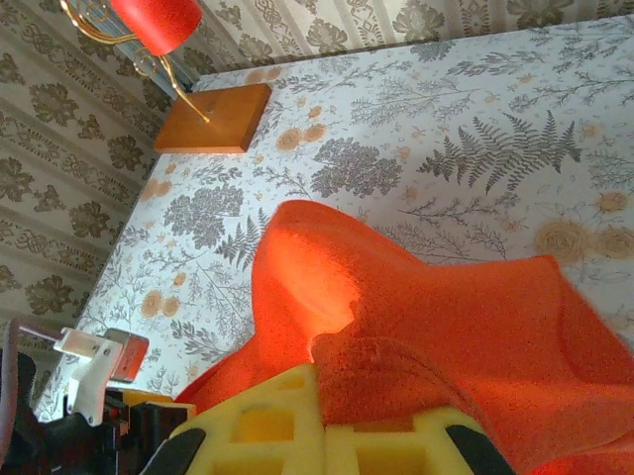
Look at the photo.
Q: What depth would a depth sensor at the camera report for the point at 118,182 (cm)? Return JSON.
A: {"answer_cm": 71.8}
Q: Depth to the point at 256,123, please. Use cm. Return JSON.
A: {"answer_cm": 60.0}
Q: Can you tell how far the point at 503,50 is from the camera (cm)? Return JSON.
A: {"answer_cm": 45.6}
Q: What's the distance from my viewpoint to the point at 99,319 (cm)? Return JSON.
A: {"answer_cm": 58.5}
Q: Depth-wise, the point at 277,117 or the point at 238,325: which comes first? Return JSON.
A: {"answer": "point at 238,325"}
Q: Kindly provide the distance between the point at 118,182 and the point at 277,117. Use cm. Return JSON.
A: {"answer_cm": 34.7}
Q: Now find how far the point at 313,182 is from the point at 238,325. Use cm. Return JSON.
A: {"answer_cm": 20.2}
